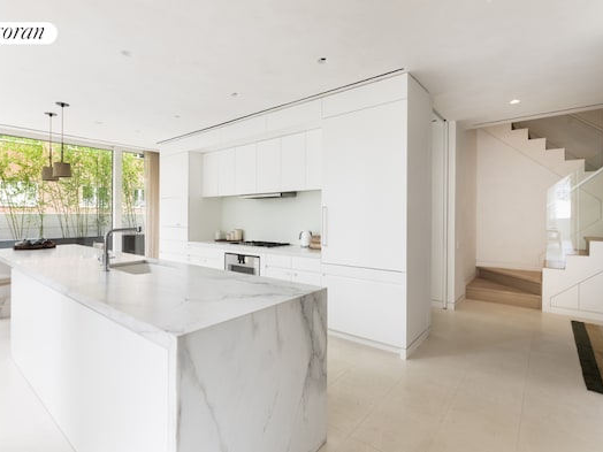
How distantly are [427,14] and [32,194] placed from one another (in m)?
5.96

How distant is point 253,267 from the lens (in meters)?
4.31

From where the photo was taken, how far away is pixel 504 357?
9.71 feet

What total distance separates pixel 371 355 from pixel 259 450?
1.79 metres

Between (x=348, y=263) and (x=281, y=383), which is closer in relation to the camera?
(x=281, y=383)

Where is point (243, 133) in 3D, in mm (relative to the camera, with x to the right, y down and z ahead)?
(-798, -1265, 4450)

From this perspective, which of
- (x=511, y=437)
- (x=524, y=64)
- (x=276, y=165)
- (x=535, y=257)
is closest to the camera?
(x=511, y=437)

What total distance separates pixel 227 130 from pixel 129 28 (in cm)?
244

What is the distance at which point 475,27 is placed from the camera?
2.24 m

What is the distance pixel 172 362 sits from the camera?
1.13 m

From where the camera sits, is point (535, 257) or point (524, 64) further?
point (535, 257)

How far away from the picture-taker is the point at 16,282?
2593 mm

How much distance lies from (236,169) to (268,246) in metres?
1.33

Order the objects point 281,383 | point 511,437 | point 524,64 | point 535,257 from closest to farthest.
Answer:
point 281,383 → point 511,437 → point 524,64 → point 535,257

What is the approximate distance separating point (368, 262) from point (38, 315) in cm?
265

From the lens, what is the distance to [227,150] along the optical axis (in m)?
5.14

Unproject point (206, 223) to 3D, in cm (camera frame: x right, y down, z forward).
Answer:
(-166, -4, 568)

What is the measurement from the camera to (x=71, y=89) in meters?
3.36

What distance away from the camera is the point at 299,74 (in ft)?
9.89

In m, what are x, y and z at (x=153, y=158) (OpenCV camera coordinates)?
(-2.94, -1.35, 6.44)

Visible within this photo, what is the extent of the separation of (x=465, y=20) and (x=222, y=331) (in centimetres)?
245

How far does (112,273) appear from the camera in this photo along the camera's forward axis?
2115mm

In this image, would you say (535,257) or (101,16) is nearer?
(101,16)
